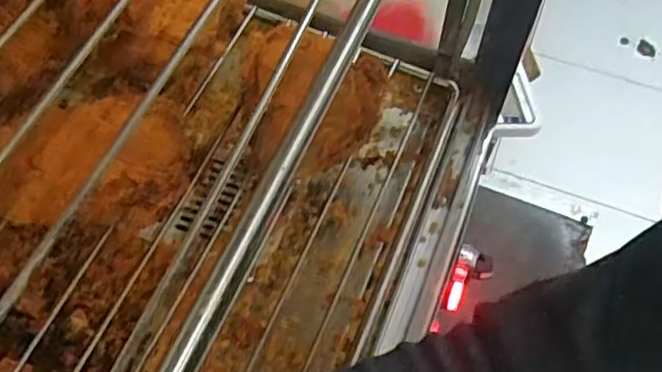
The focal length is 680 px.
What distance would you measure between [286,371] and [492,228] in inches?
10.39

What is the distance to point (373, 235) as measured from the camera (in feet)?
1.356

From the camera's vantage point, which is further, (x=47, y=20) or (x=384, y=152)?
(x=384, y=152)

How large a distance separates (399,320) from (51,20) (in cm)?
25.9

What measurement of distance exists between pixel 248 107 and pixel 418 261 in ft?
0.440

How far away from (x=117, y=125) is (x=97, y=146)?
1.7 cm

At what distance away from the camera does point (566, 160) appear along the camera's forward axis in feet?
5.497

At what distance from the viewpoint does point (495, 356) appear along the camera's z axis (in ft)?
0.818

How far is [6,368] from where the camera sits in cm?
36.9

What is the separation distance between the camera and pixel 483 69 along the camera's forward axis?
0.454 m

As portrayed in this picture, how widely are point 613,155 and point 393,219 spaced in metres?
1.479

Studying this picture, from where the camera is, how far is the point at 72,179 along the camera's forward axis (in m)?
0.322

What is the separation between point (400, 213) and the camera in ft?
1.379

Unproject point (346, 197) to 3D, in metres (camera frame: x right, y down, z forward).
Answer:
(0.010, 0.007, 0.421)

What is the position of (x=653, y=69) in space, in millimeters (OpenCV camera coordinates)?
(849, -306, 1766)

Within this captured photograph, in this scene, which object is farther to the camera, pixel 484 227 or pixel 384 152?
pixel 484 227

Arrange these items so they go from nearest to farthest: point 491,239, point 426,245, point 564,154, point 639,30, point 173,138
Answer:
point 173,138 < point 426,245 < point 491,239 < point 564,154 < point 639,30

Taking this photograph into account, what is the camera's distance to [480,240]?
567 mm

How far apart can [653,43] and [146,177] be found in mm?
1778

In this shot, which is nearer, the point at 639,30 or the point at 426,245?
the point at 426,245

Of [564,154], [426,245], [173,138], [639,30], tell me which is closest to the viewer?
[173,138]

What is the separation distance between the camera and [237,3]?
0.415m

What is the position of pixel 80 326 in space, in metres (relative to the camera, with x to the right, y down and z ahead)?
(-0.136, 0.076, 0.377)
